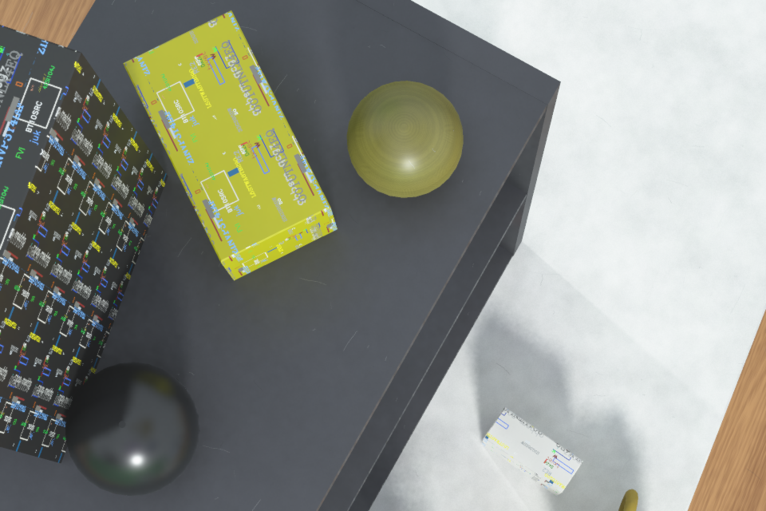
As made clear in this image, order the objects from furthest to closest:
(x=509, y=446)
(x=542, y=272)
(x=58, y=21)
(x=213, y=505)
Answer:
(x=58, y=21)
(x=542, y=272)
(x=509, y=446)
(x=213, y=505)

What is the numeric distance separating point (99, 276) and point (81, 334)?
0.03 m

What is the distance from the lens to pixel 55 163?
3.021 feet

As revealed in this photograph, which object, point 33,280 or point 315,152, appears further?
point 315,152

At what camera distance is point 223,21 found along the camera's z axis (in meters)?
1.12

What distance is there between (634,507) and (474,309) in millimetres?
223

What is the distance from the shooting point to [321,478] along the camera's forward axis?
115.6cm

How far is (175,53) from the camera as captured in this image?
3.681 ft

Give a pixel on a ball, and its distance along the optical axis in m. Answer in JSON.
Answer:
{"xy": [404, 139], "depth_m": 1.118}

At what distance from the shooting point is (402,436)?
1.73 metres

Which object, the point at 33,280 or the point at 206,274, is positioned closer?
the point at 33,280

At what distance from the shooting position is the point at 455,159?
1.14 metres

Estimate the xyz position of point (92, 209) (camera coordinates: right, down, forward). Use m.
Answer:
(-0.147, -0.023, 1.023)

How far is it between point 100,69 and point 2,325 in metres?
0.31

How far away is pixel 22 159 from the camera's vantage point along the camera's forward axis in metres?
0.89

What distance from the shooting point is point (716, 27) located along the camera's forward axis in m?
1.79

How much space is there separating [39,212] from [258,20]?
0.31 meters

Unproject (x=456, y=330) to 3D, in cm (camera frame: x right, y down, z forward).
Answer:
(6.3, 6.5, 174.1)
